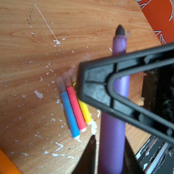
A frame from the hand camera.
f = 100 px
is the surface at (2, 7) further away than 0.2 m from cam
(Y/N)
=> Y
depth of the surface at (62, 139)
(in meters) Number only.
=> 0.216
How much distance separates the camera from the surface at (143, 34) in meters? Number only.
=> 0.445
